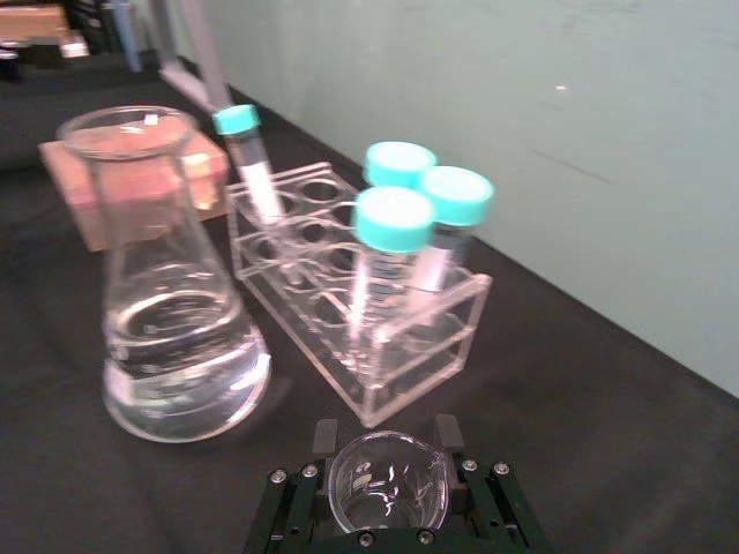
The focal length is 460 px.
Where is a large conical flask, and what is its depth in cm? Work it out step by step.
Pixel: (186, 374)
Edges: (141, 106), (197, 438)
Size in pixels = √((197 - 141)² + (438 - 106)²) = 337 px
Physical size ≈ 15.7 cm
Depth = focal length × physical size / size in pixels = 460 × 15.7 / 337 = 21.4 cm
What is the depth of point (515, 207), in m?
0.695
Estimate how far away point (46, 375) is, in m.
0.256
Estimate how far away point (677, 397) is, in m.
0.283
